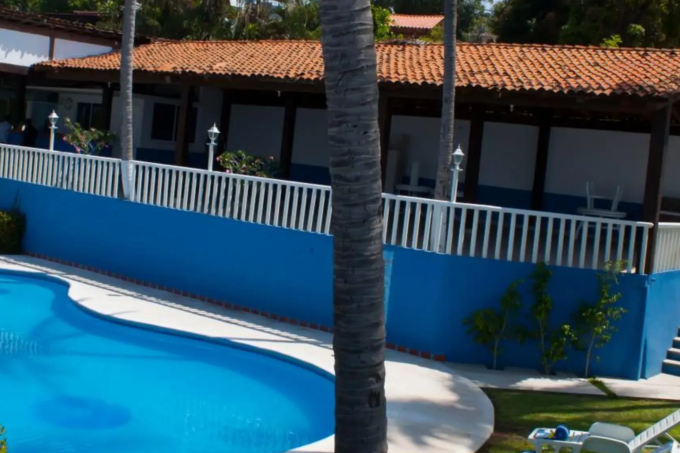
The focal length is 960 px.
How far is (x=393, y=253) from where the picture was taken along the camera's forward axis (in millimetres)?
14621

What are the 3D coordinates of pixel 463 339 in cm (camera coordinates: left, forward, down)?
(-180, 1422, 166)

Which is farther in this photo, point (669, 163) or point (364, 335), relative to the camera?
point (669, 163)

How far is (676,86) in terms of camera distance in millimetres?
14675

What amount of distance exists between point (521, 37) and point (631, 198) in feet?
59.6

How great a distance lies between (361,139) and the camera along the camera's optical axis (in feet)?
13.9

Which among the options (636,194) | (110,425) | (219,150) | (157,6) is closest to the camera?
(110,425)

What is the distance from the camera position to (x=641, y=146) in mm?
20066

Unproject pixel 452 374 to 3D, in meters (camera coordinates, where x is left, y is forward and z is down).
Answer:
(-1.54, 13.29, 2.03)

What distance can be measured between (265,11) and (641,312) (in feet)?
73.5

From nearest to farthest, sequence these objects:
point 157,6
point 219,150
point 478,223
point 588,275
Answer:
point 588,275, point 478,223, point 219,150, point 157,6

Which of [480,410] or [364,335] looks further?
[480,410]

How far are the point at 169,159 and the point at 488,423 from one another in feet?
52.3

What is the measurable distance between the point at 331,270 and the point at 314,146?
8667 mm

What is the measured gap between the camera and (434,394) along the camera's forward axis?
1195cm

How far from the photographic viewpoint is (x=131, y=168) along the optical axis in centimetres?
1855

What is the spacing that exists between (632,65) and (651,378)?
576 cm

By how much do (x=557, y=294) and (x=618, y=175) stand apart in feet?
23.2

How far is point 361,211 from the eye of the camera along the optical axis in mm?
4250

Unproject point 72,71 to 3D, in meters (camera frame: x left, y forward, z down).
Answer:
(6.28, 22.22, -3.65)

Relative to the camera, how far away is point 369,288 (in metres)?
4.29

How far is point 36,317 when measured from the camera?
52.8 ft

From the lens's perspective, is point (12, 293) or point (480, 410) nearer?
point (480, 410)
